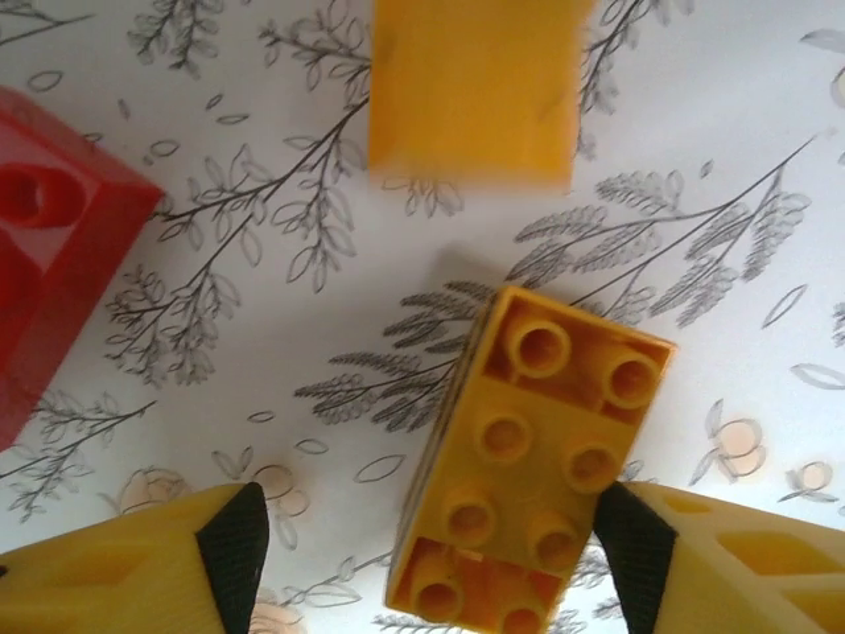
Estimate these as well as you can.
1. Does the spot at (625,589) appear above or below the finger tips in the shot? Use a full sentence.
The spot at (625,589) appears below the finger tips in the shot.
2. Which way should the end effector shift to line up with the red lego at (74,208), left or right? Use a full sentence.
With the gripper as reference, the red lego at (74,208) sits to the left.
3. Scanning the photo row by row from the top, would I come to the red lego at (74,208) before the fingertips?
Yes.
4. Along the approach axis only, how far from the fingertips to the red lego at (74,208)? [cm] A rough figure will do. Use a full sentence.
Only counting the approach direction, the red lego at (74,208) is forward of the fingertip plane by 1 cm.
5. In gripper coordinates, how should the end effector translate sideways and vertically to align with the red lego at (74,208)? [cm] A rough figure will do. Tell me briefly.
Go 6 cm left and 5 cm up.
